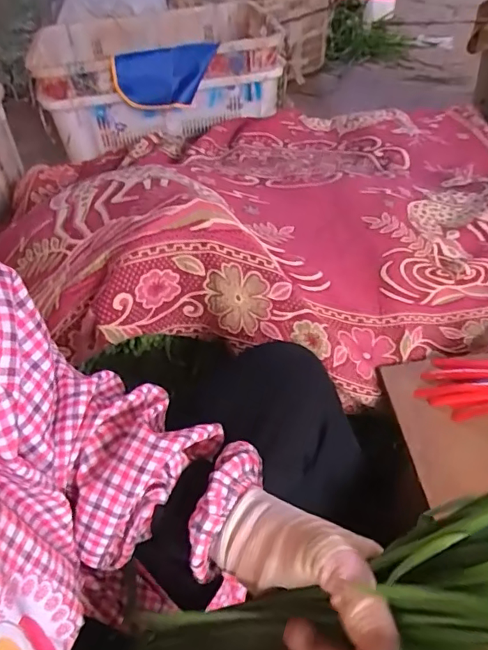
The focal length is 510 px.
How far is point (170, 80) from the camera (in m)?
1.24
